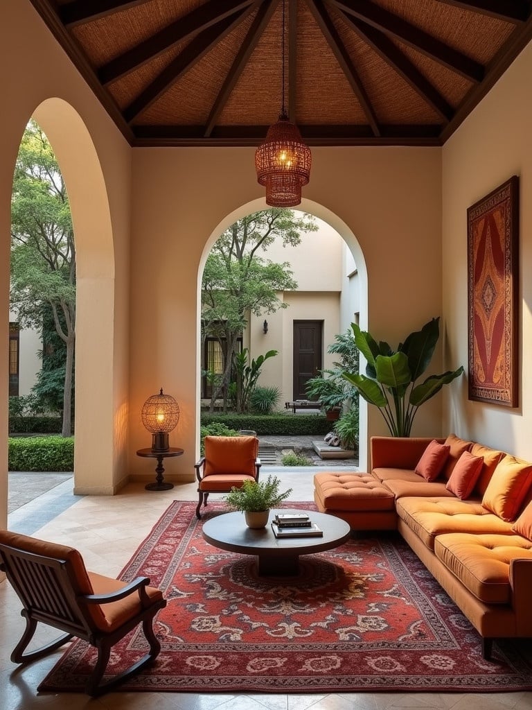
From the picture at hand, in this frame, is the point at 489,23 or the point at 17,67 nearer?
the point at 17,67

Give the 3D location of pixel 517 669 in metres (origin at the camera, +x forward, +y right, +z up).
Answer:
(3.04, 1.33, -1.66)

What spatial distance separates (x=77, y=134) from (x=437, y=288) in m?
4.72

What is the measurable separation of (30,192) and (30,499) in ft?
18.9

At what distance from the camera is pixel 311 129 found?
7555mm

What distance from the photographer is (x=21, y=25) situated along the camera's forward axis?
4387 millimetres

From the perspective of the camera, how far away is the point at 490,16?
194 inches

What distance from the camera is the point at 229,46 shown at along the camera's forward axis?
614 cm

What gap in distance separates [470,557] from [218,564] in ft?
6.84

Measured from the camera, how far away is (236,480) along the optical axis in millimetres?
5988

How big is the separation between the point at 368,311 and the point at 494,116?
2.74 m

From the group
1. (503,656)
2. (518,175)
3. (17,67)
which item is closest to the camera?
(503,656)

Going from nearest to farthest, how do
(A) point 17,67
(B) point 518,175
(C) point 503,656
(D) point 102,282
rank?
(C) point 503,656
(A) point 17,67
(B) point 518,175
(D) point 102,282

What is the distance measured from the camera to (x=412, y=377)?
22.6ft

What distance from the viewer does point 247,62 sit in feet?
20.9

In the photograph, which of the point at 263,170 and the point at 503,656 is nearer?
the point at 503,656

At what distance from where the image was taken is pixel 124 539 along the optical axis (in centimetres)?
520

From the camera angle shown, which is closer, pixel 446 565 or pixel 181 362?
pixel 446 565

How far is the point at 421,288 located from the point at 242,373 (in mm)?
7221

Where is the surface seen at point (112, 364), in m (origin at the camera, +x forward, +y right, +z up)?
(6.94, -1.85, -0.11)

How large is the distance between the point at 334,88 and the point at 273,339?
29.2ft

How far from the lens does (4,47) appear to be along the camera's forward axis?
4133 mm

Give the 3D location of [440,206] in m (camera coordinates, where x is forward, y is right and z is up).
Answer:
(7.59, 2.31, 1.96)
